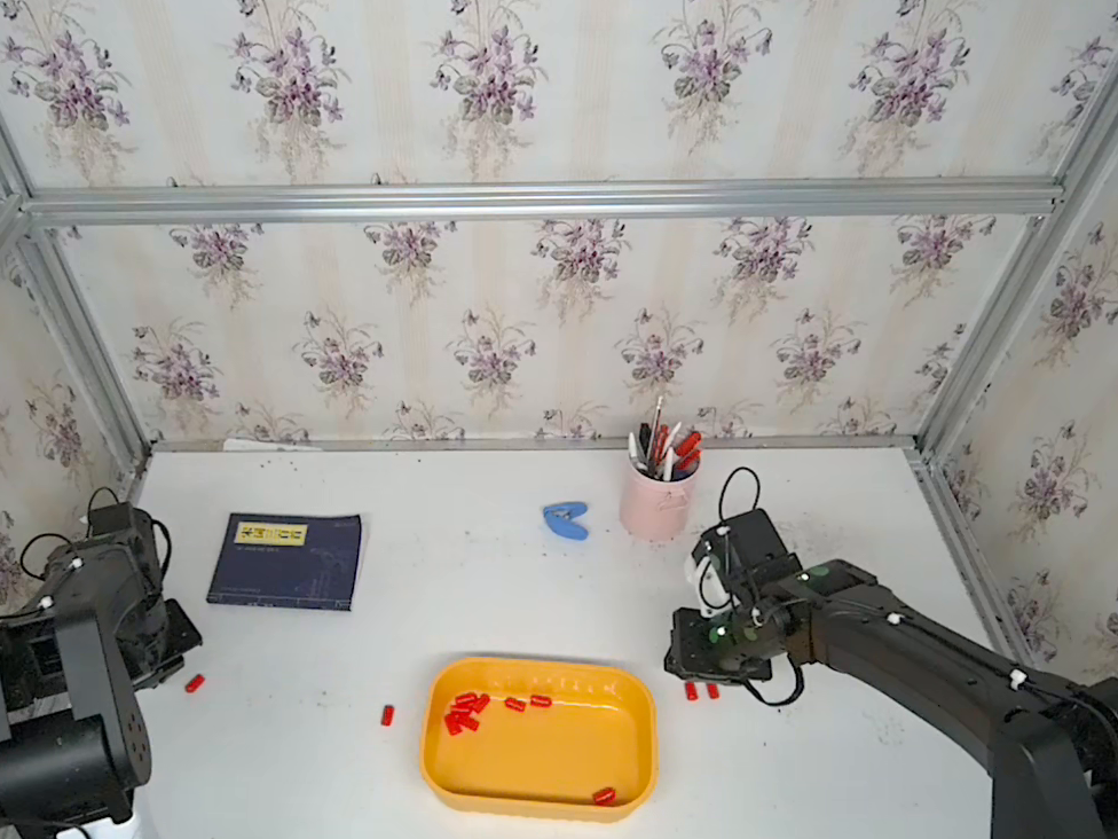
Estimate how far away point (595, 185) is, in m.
0.967
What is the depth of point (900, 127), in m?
0.934
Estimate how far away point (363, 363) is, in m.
1.169
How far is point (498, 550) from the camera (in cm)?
111.3
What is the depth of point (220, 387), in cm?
119.1
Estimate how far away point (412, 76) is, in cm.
88.8
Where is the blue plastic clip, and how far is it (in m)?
(561, 516), 1.128 m
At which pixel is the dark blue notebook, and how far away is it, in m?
(262, 556), 1.078 m
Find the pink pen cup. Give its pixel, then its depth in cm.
(652, 510), 107.7 cm
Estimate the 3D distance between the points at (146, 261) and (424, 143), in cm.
38.0
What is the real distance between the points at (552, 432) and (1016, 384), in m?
0.629
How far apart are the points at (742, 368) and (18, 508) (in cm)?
95.9
